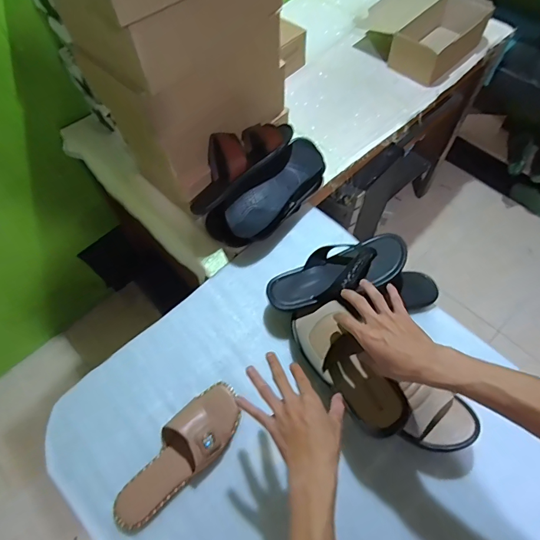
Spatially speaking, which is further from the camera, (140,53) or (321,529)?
(140,53)

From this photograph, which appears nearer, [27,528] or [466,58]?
[466,58]

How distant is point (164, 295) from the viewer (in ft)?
5.135

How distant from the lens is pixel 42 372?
5.364ft

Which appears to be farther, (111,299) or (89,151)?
(111,299)

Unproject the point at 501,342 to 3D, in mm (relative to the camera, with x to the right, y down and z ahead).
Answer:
(890, 279, 1483)

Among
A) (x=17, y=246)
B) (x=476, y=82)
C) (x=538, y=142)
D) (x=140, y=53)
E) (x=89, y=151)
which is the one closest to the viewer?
(x=140, y=53)

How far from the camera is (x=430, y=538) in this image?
1.870 feet

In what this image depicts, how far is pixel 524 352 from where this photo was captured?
1.448 metres

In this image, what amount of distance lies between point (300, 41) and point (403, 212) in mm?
1041

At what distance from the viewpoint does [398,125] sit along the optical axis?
1014mm

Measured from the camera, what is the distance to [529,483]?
602 millimetres

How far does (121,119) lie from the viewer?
0.734 meters

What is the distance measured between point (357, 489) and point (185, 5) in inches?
30.19

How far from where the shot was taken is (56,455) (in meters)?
0.617

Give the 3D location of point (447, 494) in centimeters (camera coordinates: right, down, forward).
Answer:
(27.3, 34.6, 59.5)

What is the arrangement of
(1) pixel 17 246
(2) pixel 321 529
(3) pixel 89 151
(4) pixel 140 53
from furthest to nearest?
(1) pixel 17 246, (3) pixel 89 151, (4) pixel 140 53, (2) pixel 321 529

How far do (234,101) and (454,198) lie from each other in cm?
148.1

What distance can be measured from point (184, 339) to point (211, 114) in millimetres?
427

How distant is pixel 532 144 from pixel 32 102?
177.9 centimetres

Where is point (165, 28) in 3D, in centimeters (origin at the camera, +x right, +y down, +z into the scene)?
(-14.4, -33.2, 53.2)

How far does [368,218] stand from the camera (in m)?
1.426

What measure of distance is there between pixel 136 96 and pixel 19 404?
1.438 meters
